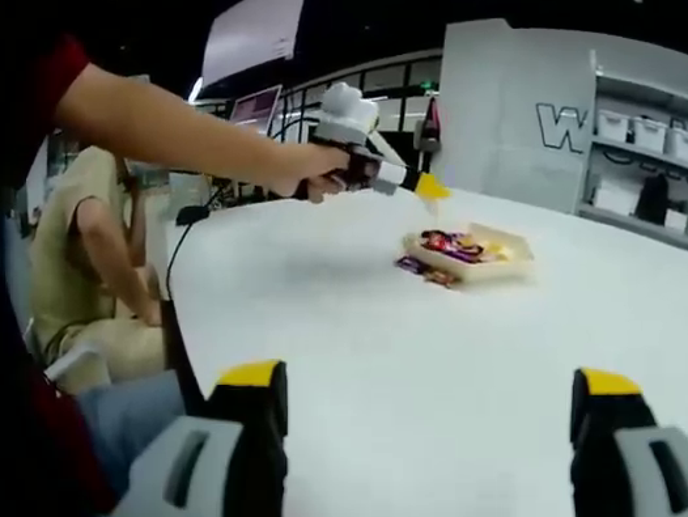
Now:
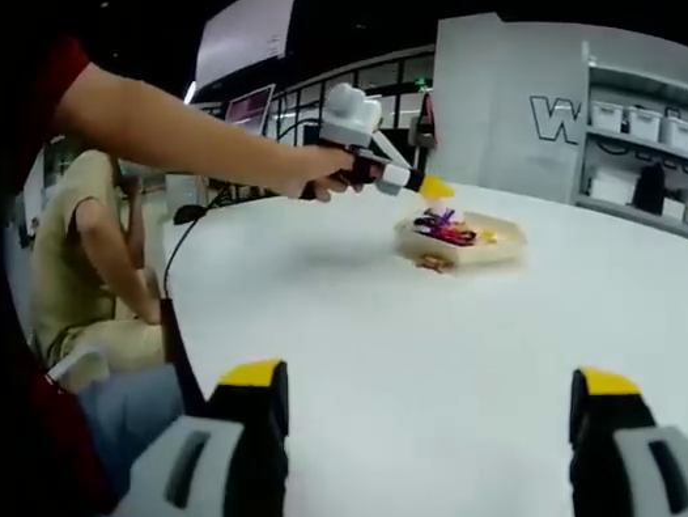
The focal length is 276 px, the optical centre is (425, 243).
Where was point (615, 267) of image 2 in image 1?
[620, 284]
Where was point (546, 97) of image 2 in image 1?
[552, 105]
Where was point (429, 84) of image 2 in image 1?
[435, 88]
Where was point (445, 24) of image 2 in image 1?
[453, 28]
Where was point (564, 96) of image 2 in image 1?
[570, 104]
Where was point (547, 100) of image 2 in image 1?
[553, 107]
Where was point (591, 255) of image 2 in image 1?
[597, 271]
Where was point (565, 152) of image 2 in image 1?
[570, 160]
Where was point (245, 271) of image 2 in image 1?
[249, 281]
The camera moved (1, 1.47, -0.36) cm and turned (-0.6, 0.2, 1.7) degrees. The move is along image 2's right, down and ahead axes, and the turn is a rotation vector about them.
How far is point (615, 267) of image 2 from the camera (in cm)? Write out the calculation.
Same point in image 1: (620, 284)
Lens distortion: too large to triangulate
Depth ≈ 39.6 cm
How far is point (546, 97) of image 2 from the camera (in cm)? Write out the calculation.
Same point in image 1: (552, 105)
Lens distortion: too large to triangulate
Depth ≈ 219.3 cm
